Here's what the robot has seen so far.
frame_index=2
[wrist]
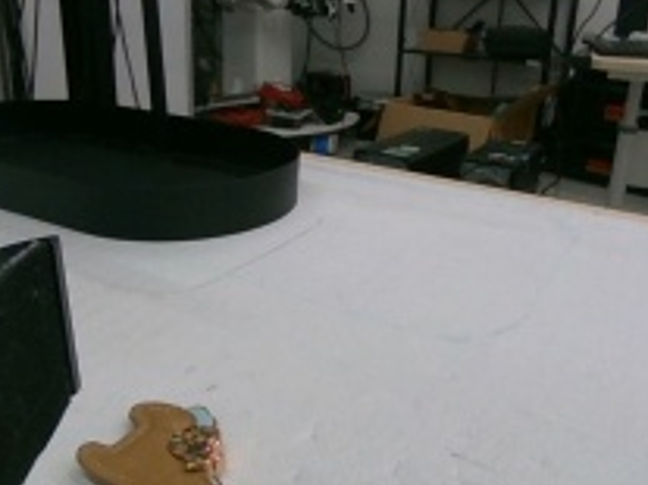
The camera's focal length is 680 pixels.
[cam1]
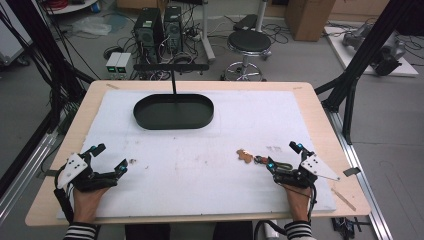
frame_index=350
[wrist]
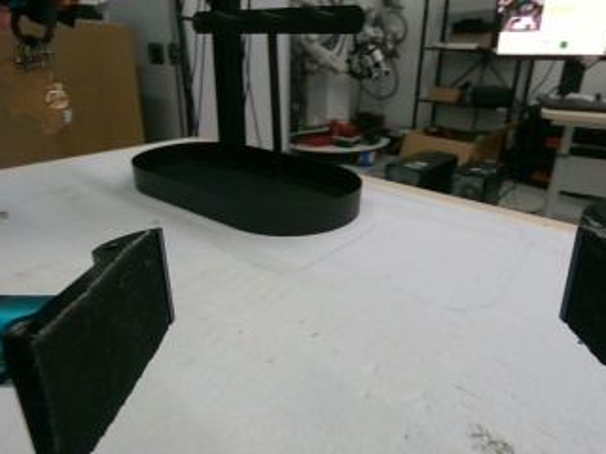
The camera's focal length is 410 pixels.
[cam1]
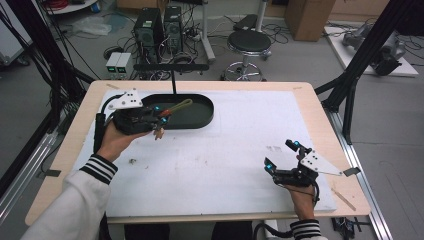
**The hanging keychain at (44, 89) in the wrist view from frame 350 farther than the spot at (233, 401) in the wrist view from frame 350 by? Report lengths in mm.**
115 millimeters.

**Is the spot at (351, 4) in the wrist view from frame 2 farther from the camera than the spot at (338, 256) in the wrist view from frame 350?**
Yes.

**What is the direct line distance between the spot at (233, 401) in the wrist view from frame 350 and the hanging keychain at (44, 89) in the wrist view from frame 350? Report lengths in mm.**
272 millimeters.

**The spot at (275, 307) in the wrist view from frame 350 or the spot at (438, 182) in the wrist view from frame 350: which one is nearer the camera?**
The spot at (275, 307) in the wrist view from frame 350.

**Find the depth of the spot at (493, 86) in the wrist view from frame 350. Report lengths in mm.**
2767 millimeters.

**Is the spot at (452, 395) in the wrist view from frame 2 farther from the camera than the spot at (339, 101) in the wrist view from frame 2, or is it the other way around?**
The spot at (339, 101) in the wrist view from frame 2.

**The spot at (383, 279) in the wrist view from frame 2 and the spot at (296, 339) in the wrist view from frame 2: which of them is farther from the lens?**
The spot at (383, 279) in the wrist view from frame 2.

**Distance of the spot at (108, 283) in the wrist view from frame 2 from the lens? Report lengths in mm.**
310 millimeters.

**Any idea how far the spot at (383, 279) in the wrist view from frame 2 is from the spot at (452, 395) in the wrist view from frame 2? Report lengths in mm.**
95 millimeters.

